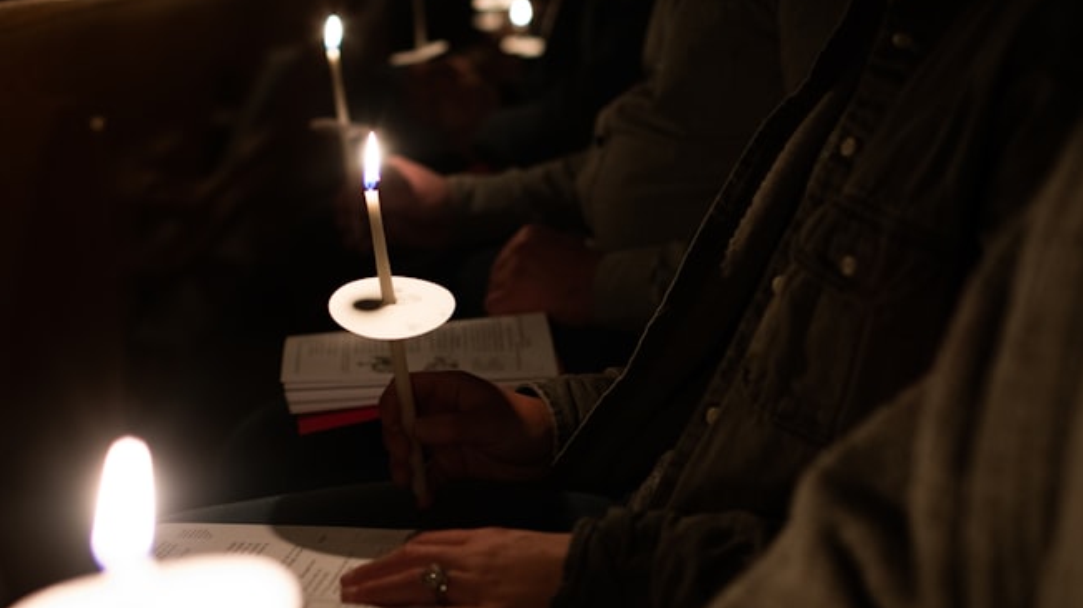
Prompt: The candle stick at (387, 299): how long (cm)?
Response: About 19.2 cm.

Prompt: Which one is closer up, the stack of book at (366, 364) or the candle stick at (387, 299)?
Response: The candle stick.

